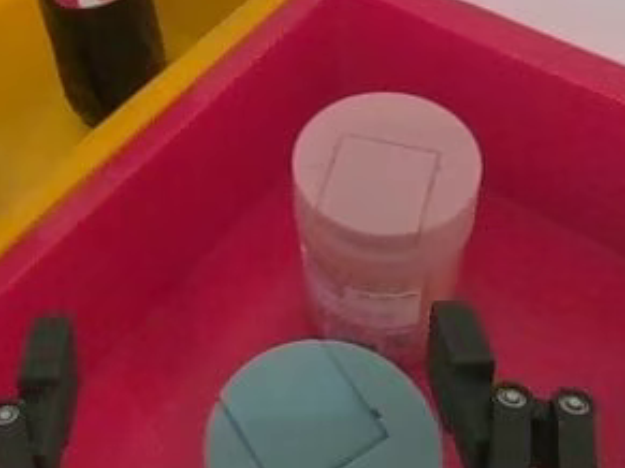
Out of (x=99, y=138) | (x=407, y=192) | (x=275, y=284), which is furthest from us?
(x=275, y=284)

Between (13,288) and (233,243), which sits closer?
(13,288)

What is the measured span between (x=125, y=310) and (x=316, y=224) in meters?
0.083

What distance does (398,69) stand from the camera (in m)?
0.298

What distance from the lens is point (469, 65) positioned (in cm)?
28.0

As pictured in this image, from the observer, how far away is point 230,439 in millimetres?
182

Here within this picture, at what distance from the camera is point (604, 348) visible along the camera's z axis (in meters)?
0.279

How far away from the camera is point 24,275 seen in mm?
224

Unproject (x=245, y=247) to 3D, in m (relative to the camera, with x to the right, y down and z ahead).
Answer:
(-0.024, 0.005, 0.300)

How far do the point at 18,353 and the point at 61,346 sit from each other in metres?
0.089

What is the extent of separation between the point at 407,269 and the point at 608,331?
9.3 centimetres

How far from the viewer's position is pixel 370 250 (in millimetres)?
218

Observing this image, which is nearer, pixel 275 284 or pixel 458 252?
pixel 458 252

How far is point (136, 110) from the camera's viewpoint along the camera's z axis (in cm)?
25.5

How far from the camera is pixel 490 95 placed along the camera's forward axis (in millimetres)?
283

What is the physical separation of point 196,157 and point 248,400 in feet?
0.332

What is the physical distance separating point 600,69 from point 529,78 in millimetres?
21

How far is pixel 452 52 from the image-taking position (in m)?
0.280

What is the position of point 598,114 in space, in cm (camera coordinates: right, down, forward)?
(8.6, -3.7, 26.4)

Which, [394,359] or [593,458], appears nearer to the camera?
[593,458]

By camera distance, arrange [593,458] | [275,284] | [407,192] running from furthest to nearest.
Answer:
[275,284] > [407,192] > [593,458]

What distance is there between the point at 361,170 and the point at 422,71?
84 millimetres

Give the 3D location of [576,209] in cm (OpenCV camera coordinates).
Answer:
(8.7, -0.9, 29.4)
